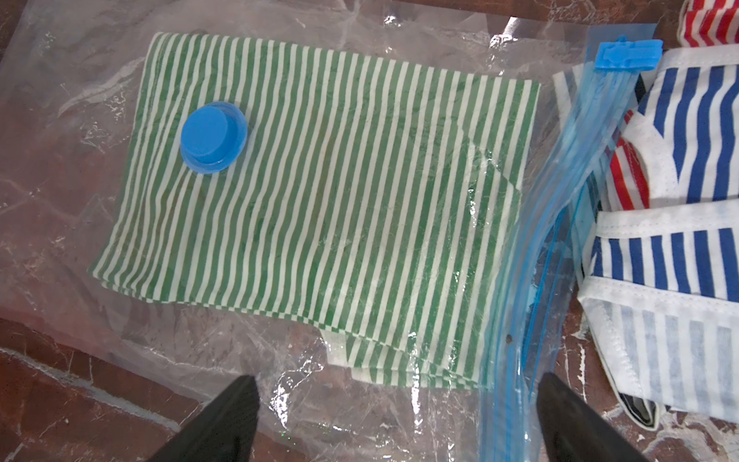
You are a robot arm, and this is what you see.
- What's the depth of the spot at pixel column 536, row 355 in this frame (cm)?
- 19.7 cm.
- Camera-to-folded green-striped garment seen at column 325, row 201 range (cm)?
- 23.0 cm.
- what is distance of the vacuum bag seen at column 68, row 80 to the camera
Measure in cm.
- 28.2 cm.
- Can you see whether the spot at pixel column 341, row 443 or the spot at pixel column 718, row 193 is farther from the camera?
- The spot at pixel column 341, row 443.
